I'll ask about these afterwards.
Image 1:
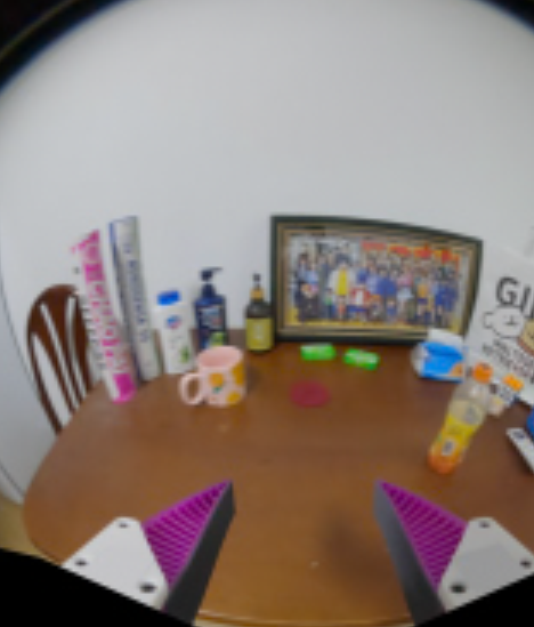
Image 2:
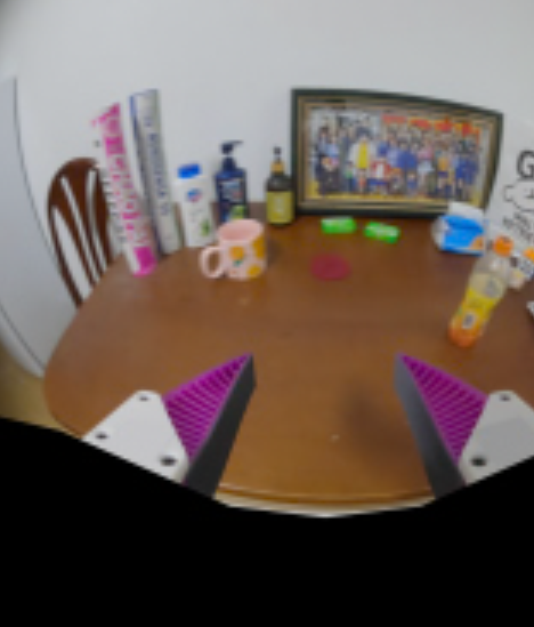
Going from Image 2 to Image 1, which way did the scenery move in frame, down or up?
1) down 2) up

1)

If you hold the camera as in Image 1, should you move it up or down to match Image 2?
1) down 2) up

1)

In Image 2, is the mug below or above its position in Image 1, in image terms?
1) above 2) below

1)

